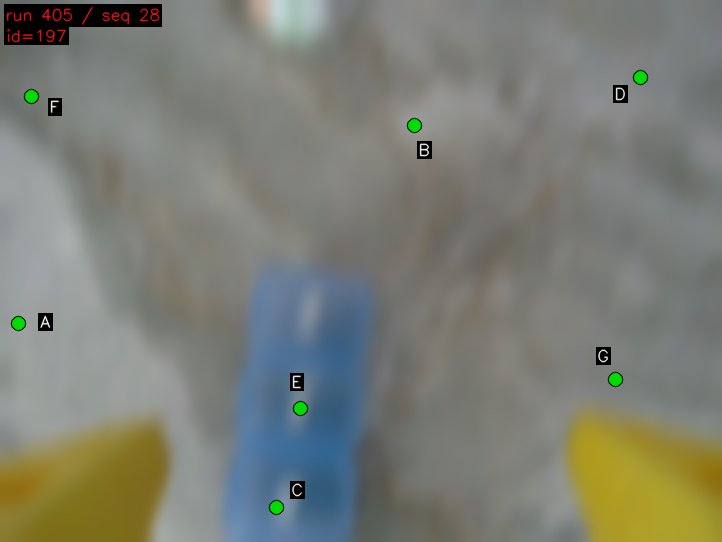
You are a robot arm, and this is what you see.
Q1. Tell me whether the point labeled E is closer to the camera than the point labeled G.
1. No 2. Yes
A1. 2.

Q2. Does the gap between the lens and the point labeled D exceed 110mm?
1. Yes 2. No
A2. 1.

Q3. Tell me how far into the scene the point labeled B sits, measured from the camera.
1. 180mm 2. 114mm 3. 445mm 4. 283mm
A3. 1.

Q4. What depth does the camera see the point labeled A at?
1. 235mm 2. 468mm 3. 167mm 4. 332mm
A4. 3.

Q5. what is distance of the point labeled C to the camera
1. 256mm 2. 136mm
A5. 2.

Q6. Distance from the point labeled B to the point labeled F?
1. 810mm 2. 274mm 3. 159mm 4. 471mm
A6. 3.

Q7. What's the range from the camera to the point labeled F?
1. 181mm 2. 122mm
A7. 1.

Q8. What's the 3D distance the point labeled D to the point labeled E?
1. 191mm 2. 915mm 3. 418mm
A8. 1.

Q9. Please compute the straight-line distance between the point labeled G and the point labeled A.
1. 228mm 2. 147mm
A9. 1.

